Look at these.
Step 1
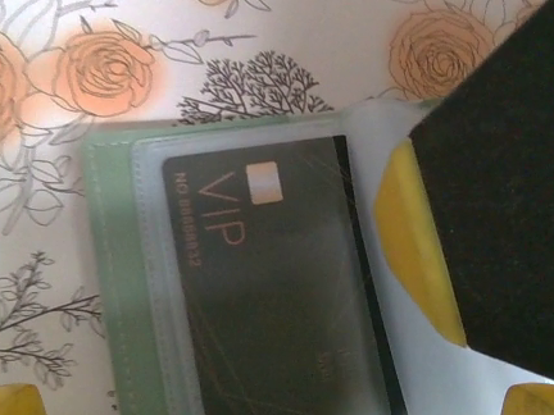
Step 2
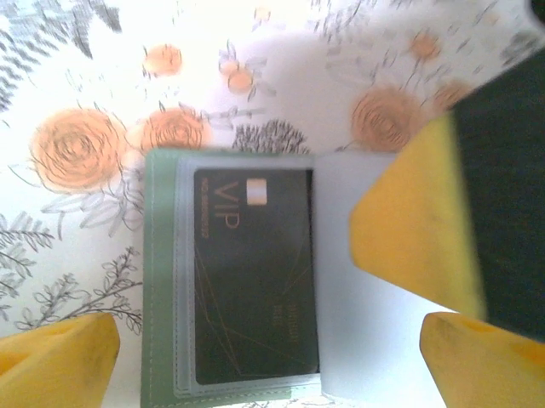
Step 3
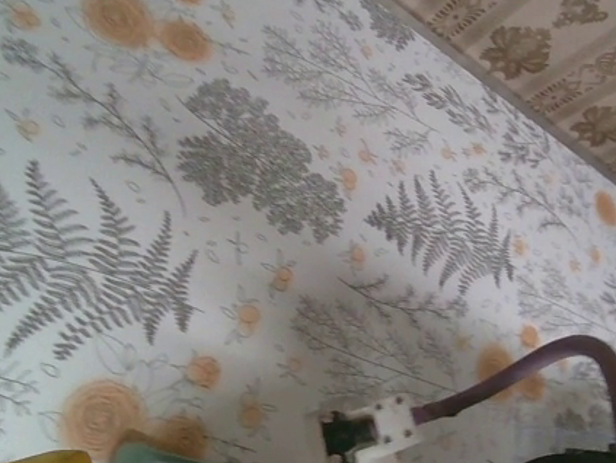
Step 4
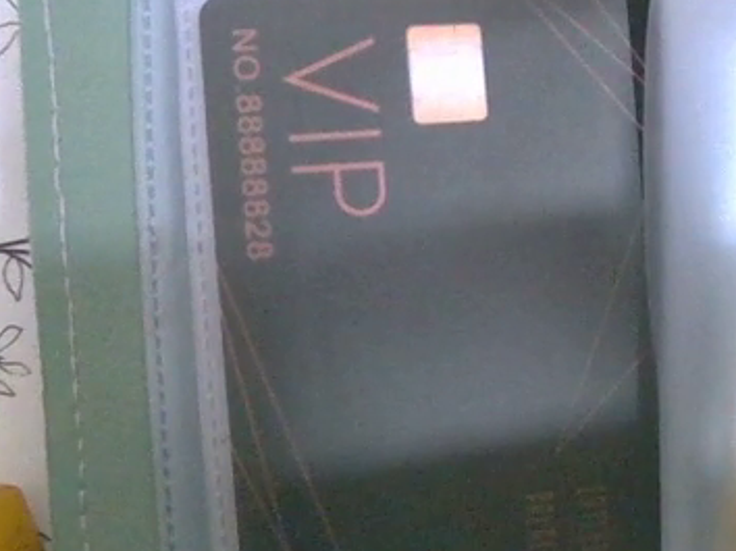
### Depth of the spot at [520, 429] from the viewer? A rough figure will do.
around 91 millimeters

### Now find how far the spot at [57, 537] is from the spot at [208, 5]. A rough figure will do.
around 60 millimeters

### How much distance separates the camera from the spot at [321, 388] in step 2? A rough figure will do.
around 134 millimeters

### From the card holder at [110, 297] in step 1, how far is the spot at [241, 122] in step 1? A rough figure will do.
around 61 millimeters

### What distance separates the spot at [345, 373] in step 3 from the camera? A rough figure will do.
around 371 millimeters

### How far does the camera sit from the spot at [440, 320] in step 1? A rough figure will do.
around 82 millimeters

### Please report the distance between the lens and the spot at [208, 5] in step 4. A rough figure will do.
around 87 millimeters

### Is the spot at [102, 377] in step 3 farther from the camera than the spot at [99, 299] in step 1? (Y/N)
Y

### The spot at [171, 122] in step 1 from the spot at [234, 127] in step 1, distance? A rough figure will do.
around 18 millimeters

